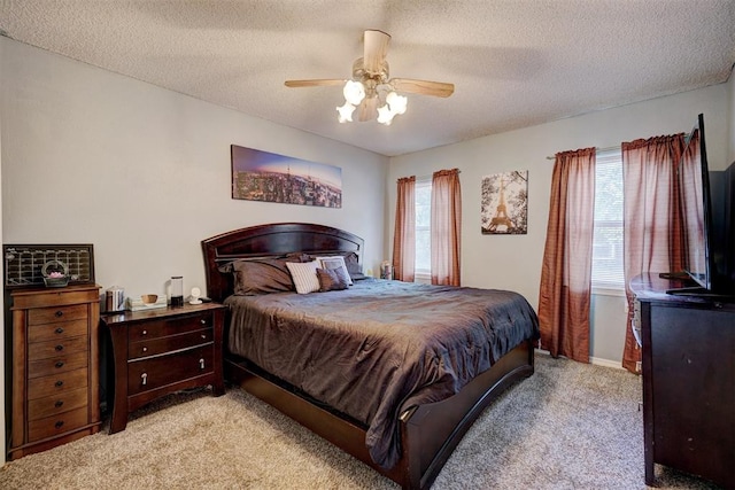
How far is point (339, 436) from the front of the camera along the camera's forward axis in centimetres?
187

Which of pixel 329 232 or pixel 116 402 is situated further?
pixel 329 232

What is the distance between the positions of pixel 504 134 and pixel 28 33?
175 inches

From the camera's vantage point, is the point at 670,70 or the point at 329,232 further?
the point at 329,232

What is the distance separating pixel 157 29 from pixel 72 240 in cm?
165

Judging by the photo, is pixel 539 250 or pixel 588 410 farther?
pixel 539 250

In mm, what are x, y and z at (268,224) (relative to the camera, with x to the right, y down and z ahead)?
(-1146, -238, 3697)

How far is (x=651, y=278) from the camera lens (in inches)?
102

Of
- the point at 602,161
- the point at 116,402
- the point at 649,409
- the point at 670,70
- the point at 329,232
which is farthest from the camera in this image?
the point at 329,232

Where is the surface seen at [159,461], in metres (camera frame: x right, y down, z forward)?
(-1.23, 1.28, 1.89)

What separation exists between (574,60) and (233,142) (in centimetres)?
315

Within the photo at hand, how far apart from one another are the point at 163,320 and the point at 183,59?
2.00 metres

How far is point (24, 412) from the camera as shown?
1938 mm

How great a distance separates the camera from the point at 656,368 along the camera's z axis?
1.67m

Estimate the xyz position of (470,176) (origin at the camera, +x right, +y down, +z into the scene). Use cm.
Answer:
(140, -94, 437)

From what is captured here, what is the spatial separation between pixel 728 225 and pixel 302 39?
318 centimetres

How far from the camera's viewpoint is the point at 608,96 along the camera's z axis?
9.97 feet

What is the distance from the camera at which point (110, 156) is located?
8.55ft

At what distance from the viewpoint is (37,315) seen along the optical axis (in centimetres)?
199

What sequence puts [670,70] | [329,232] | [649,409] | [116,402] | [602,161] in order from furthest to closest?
[329,232] → [602,161] → [670,70] → [116,402] → [649,409]

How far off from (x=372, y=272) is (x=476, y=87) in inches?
118

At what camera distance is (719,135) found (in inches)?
110

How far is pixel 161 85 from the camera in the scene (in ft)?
9.36
